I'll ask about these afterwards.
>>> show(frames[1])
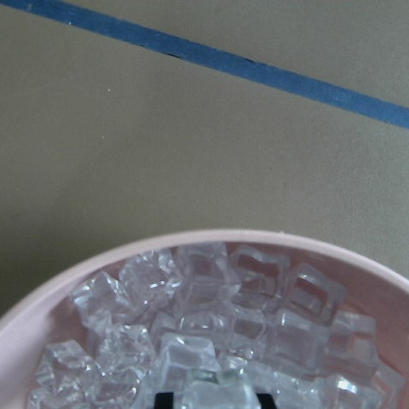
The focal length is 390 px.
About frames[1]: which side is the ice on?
right
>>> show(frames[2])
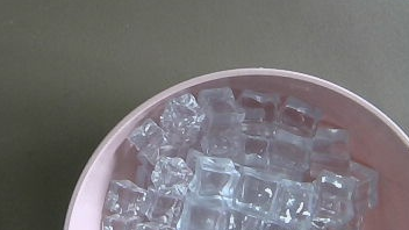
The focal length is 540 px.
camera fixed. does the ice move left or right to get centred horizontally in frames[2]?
right
